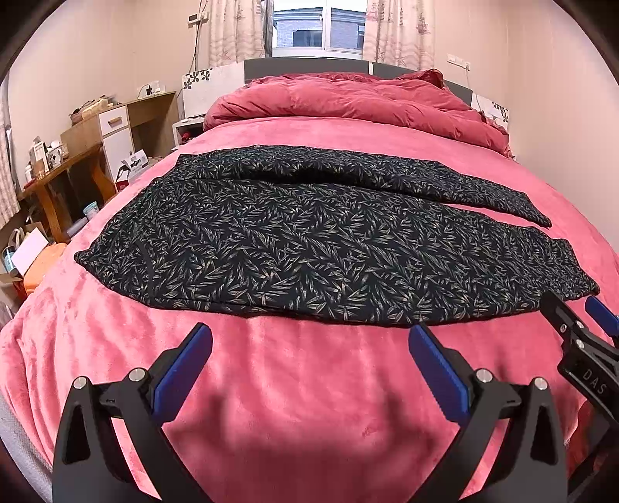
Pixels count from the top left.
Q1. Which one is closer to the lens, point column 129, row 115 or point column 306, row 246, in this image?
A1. point column 306, row 246

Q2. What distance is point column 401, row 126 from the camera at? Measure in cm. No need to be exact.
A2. about 92 cm

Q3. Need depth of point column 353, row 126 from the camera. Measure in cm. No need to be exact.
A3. about 77 cm

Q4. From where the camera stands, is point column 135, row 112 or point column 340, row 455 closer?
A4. point column 340, row 455

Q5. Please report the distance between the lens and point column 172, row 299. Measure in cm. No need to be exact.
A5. about 17 cm

